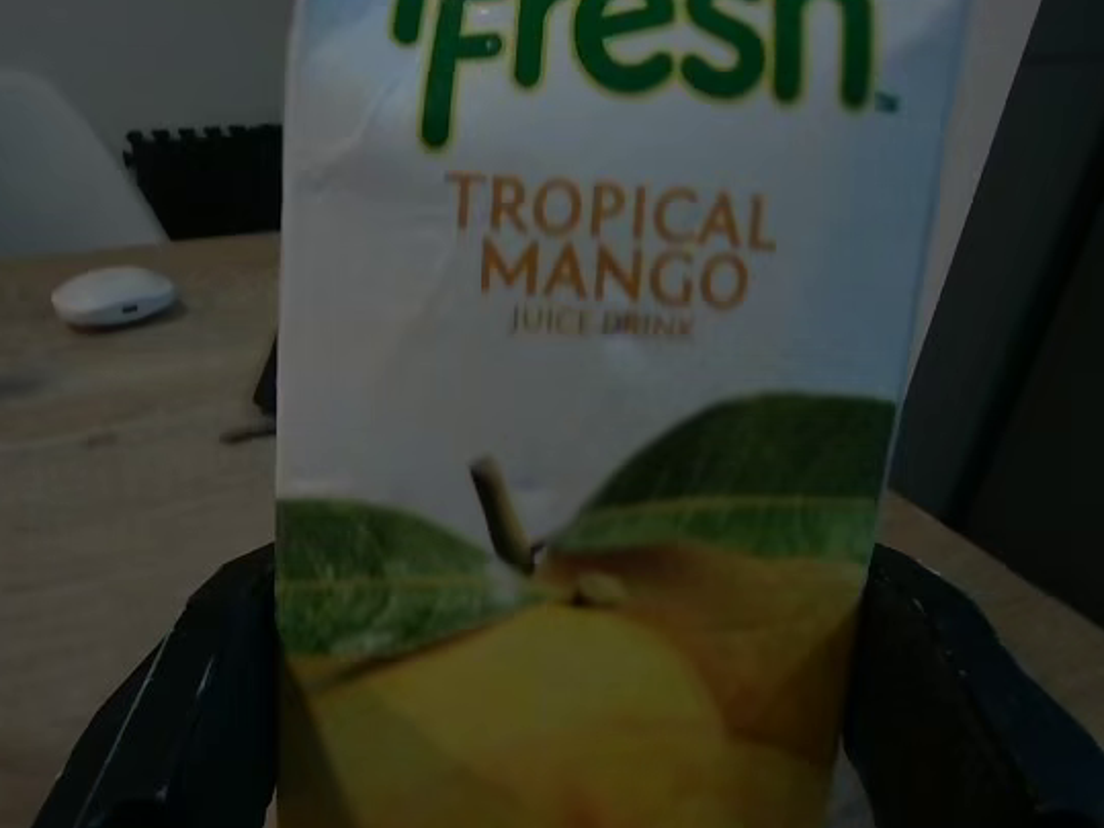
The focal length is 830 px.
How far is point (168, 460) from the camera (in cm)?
37.4
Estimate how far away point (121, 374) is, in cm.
44.7
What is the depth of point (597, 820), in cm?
8.2
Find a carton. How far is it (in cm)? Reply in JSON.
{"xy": [584, 456], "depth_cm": 7.7}
